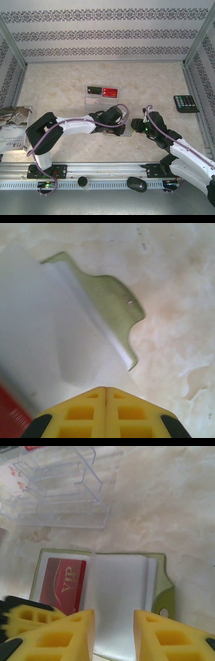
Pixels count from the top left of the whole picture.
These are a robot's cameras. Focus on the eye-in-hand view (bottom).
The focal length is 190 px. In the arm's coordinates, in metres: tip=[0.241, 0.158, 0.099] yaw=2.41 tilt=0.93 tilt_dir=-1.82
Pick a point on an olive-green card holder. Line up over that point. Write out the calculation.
Olive-green card holder: at (163, 589)
Spot straight below the gripper: (167, 616)
Offset right in the image ≈ -0.001 m
Offset up in the image ≈ 0.023 m
Image right, in the arm's axes = (cos(yaw), sin(yaw)) = (cos(2.41), sin(2.41)) = (-0.744, 0.668)
Image up, in the arm's axes = (-sin(yaw), cos(yaw)) = (-0.668, -0.744)
Move = offset right * image right + offset up * image up = -0.001 * (-0.744, 0.668) + 0.023 * (-0.668, -0.744) = (-0.015, -0.018) m
Goal = tip + move = (0.241, 0.158) + (-0.015, -0.018) = (0.226, 0.140) m
Distance to move = sqrt((-0.015)^2 + (-0.018)^2) = 0.023 m
Lined up to begin with (within 0.02 m)? 0.023 >= 0.02, so no
